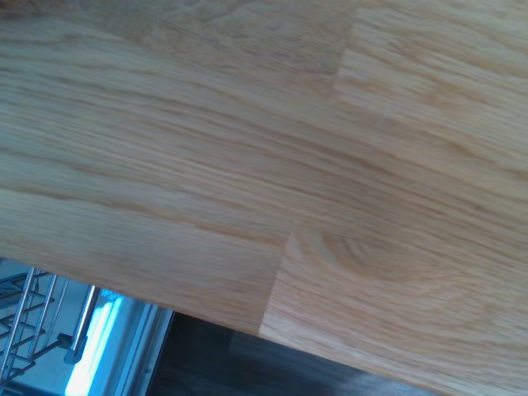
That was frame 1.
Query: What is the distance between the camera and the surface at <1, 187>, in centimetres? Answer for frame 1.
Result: 17.8
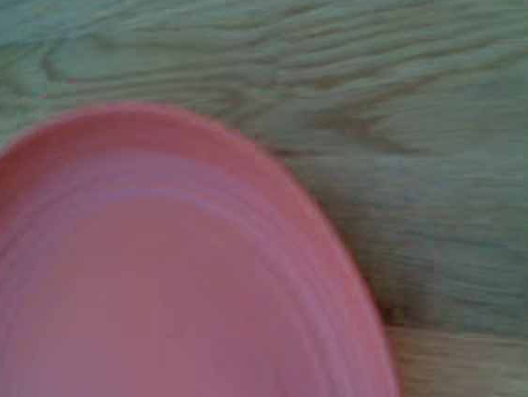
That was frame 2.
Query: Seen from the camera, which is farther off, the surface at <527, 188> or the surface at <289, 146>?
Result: surface at <289, 146>
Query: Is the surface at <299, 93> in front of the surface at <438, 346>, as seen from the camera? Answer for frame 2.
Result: No.
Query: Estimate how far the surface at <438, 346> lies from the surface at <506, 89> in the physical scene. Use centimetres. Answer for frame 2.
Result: 8.2
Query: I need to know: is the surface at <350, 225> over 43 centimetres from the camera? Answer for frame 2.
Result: No.
